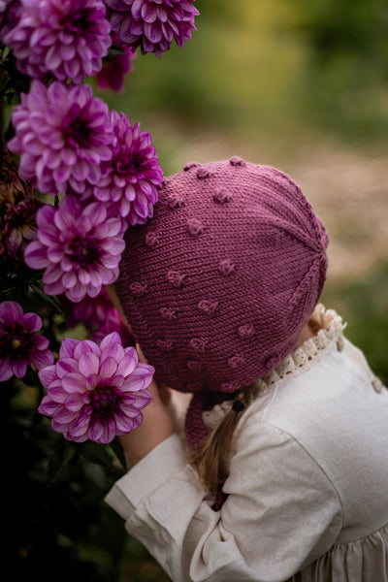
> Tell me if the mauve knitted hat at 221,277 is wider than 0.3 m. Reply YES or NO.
NO
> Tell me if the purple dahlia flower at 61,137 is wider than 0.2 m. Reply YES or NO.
NO
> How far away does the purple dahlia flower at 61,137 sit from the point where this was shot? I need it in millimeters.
~607 mm
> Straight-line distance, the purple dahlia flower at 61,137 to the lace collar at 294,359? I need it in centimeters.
~30.6 cm
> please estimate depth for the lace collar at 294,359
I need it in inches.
~31.9 in
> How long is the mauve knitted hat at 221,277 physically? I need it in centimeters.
~21.6 cm
